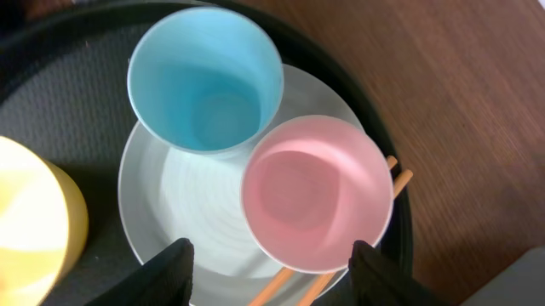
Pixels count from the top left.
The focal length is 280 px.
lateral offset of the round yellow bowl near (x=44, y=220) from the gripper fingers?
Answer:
16.2 cm to the left, roughly.
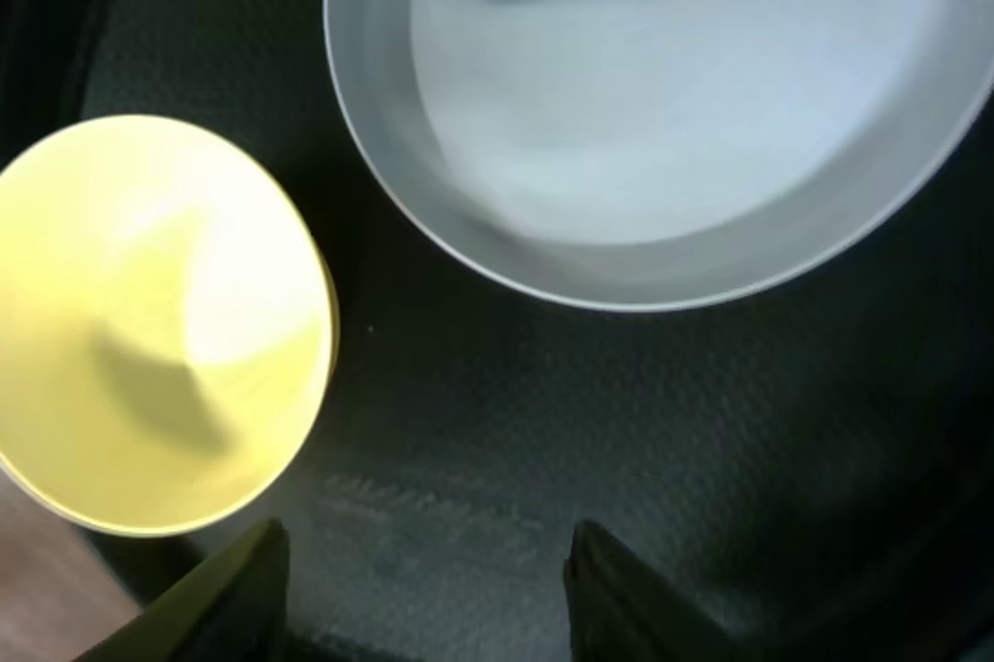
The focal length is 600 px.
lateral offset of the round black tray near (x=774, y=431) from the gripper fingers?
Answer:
10.9 cm to the right, roughly.
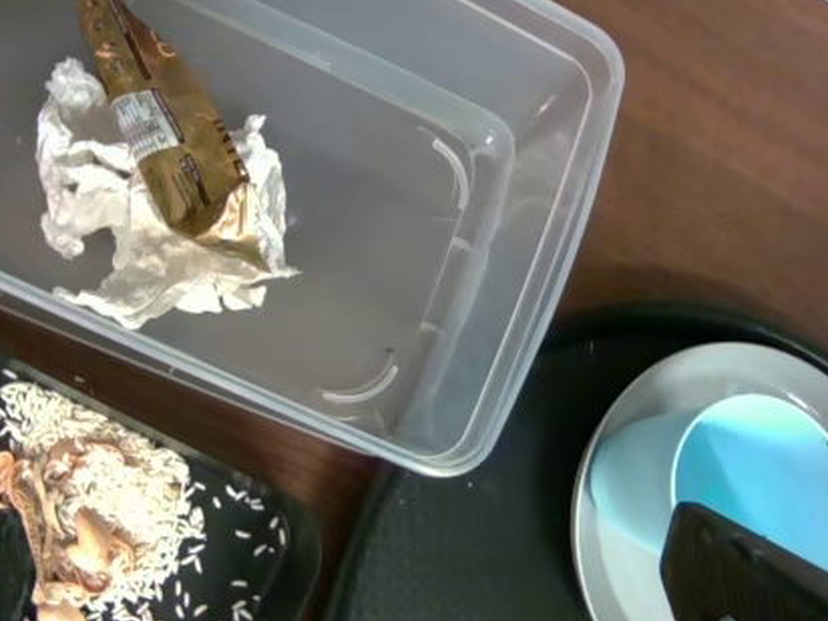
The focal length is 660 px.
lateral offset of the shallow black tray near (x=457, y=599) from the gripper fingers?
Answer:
4.9 cm to the right, roughly.
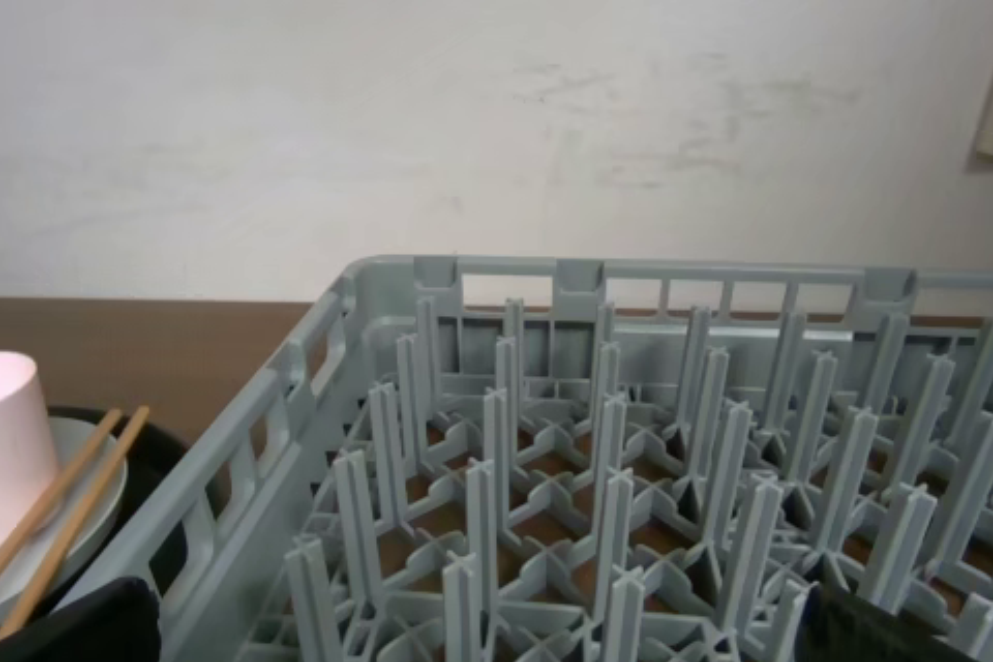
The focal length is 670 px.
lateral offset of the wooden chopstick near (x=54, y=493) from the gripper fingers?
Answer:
21.8 cm to the left, roughly.
